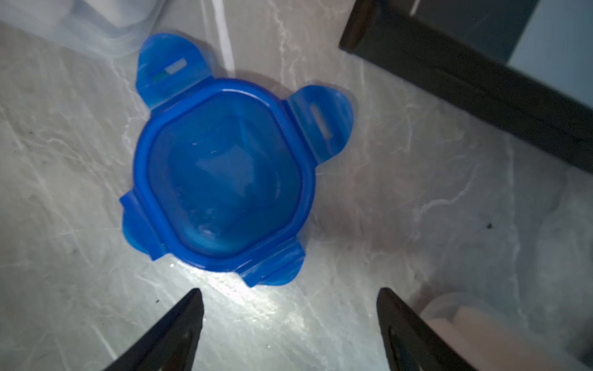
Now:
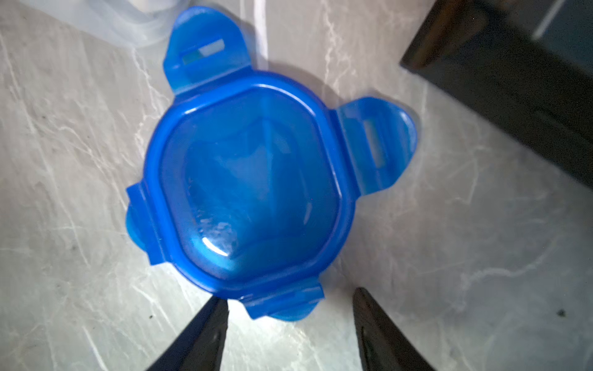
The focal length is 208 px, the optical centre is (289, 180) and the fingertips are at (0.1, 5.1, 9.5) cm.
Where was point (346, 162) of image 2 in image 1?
[302, 140]
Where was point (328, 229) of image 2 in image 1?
[297, 196]
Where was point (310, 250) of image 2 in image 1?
[286, 216]
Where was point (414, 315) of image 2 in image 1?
[383, 251]
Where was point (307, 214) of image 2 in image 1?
[278, 188]
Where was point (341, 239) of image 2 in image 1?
[309, 202]
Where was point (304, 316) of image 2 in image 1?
[294, 276]
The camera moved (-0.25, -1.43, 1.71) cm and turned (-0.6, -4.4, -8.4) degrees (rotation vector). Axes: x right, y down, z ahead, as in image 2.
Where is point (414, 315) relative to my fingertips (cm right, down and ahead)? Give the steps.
Match in image 1: (383, 251)
Lens distortion: small
With the camera's turn undone = (383, 251) rotated by (0.6, 4.4, 8.4) degrees = (391, 266)
Parallax in y = 266 − 315 = -49 px
Pixels from centre = 266 − 180 = 86 px
Depth = (focal length × move down − pixels from centre × move ahead) ÷ parallax = (208 × (-1.43) − 86 × 1.71) ÷ (-49) = (-297.44 − 147.06) ÷ (-49) = -444.5 ÷ (-49) = 9.1 cm
Right of the camera ≈ 5.5 cm
Down from the camera ≈ 5.5 cm
Offset = (right, down, depth) − fingertips = (5.5, 5.5, 9.1) − (0.1, 5.1, 9.5) = (5.4, 0.4, -0.4) cm
Between the fingers? no
